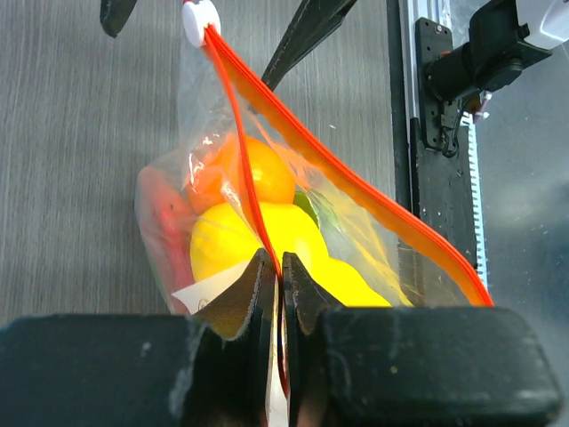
In this picture, how far from the camera is the spot at [471, 172]?
[A] 52.6 cm
[B] 114.9 cm
[C] 24.1 cm
[A] 52.6 cm
How far would I have to move to get from the spot at [471, 172] to the spot at [444, 78] in a straight line?
[A] 10.1 cm
[B] 14.8 cm
[B] 14.8 cm
i need the depth for the spot at [406, 183]
[A] 48.4 cm
[B] 90.3 cm
[A] 48.4 cm
Find the depth of the spot at [441, 159].
[A] 120.6 cm
[B] 49.5 cm
[C] 188.3 cm
[D] 77.2 cm
[B] 49.5 cm
please estimate depth for the spot at [18, 394]
[A] 2.9 cm
[B] 5.3 cm
[A] 2.9 cm
Along the viewing direction, how far away is the spot at [121, 288]?
[A] 15.7 cm
[B] 8.4 cm
[C] 29.6 cm
[C] 29.6 cm
